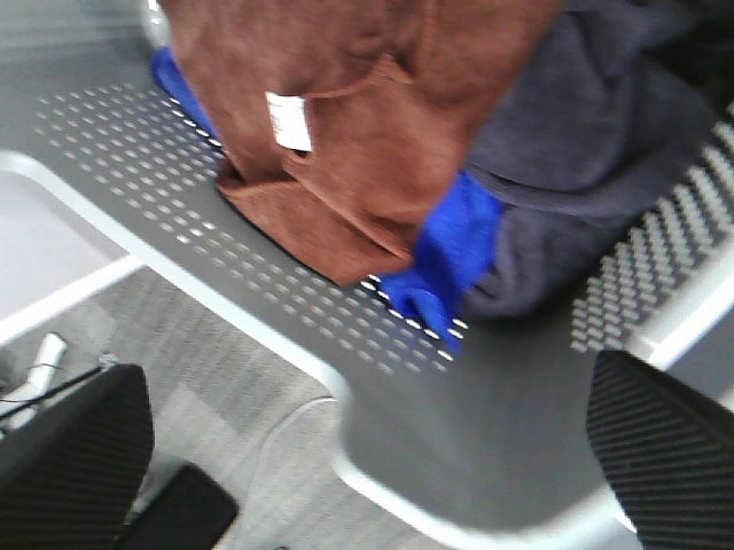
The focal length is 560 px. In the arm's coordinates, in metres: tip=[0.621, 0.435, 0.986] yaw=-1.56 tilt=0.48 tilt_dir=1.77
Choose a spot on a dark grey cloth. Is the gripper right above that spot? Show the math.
Dark grey cloth: pixel (585, 148)
Going straight down, the gripper lands at: (532, 174)
Offset right in the image: about 0.021 m
Offset up in the image: about 0.016 m
Image right, in the arm's axes = (cos(yaw), sin(yaw)) = (cos(-1.56), sin(-1.56)) = (0.011, -1.000)
Image up, in the arm's axes = (-sin(yaw), cos(yaw)) = (1.000, 0.011)
Move = offset right * image right + offset up * image up = 0.021 * (0.011, -1.000) + 0.016 * (1.000, 0.011) = (0.016, -0.021) m
New position = tip + move = (0.621, 0.435) + (0.016, -0.021) = (0.637, 0.414) m
Distance to move = sqrt(0.016^2 + (-0.021)^2) = 0.026 m
Lined up (within 0.02 m)? 0.026 >= 0.02, so no
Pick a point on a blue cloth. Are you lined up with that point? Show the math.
Blue cloth: pixel (453, 251)
Going straight down, the gripper lands at: (532, 174)
Offset right in the image: about -0.033 m
Offset up in the image: about -0.049 m
Image right, in the arm's axes = (cos(yaw), sin(yaw)) = (cos(-1.56), sin(-1.56)) = (0.011, -1.000)
Image up, in the arm's axes = (-sin(yaw), cos(yaw)) = (1.000, 0.011)
Move = offset right * image right + offset up * image up = -0.033 * (0.011, -1.000) + (-0.049) * (1.000, 0.011) = (-0.049, 0.032) m
New position = tip + move = (0.621, 0.435) + (-0.049, 0.032) = (0.572, 0.467) m
Distance to move = sqrt((-0.049)^2 + 0.032^2) = 0.059 m
Lined up (within 0.02 m)? 0.059 >= 0.02, so no
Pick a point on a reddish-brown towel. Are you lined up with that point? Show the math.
Reddish-brown towel: pixel (343, 116)
Going straight down, the gripper lands at: (532, 174)
Offset right in the image: about -0.094 m
Offset up in the image: about 0.017 m
Image right, in the arm's axes = (cos(yaw), sin(yaw)) = (cos(-1.56), sin(-1.56)) = (0.011, -1.000)
Image up, in the arm's axes = (-sin(yaw), cos(yaw)) = (1.000, 0.011)
Move = offset right * image right + offset up * image up = -0.094 * (0.011, -1.000) + 0.017 * (1.000, 0.011) = (0.016, 0.094) m
New position = tip + move = (0.621, 0.435) + (0.016, 0.094) = (0.637, 0.529) m
Distance to move = sqrt(0.016^2 + 0.094^2) = 0.095 m
Lined up (within 0.02 m)? 0.095 >= 0.02, so no
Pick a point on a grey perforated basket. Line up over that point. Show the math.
Grey perforated basket: pixel (137, 148)
Going straight down, the gripper lands at: (532, 174)
Offset right in the image: about -0.208 m
Offset up in the image: about -0.010 m, after correcting for the viewing angle (in raw pixels, the point is above the landing spot)
Image right, in the arm's axes = (cos(yaw), sin(yaw)) = (cos(-1.56), sin(-1.56)) = (0.011, -1.000)
Image up, in the arm's axes = (-sin(yaw), cos(yaw)) = (1.000, 0.011)
Move = offset right * image right + offset up * image up = -0.208 * (0.011, -1.000) + (-0.010) * (1.000, 0.011) = (-0.012, 0.208) m
New position = tip + move = (0.621, 0.435) + (-0.012, 0.208) = (0.609, 0.643) m
Distance to move = sqrt((-0.012)^2 + 0.208^2) = 0.208 m
Already lined up (within 0.02 m)? 0.208 >= 0.02, so no
